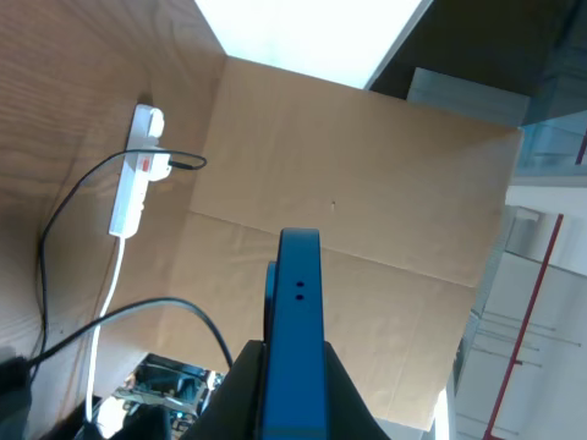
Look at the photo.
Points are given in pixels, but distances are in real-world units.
Give me the direct distance from the spot at pixel (x=432, y=108) to the spot at pixel (x=214, y=36). 21.4 inches
i need the depth for the spot at pixel (x=285, y=203) Its depth is about 40.5 inches.
How far is the spot at pixel (x=500, y=395) from the spot at pixel (x=285, y=203)? About 129.8 inches, straight-line.
What's the distance between the spot at pixel (x=218, y=176) and the spot at pixel (x=82, y=170)? Around 21.4 inches.
Relative to the camera, is the spot at pixel (x=165, y=39) farther off than the spot at pixel (x=82, y=170)? (yes/no) yes
Of the spot at pixel (x=500, y=395) and the spot at pixel (x=218, y=176), which lies nearer to the camera? The closer one is the spot at pixel (x=218, y=176).
Report the depth value at the spot at pixel (x=214, y=36). I'd estimate 34.7 inches.
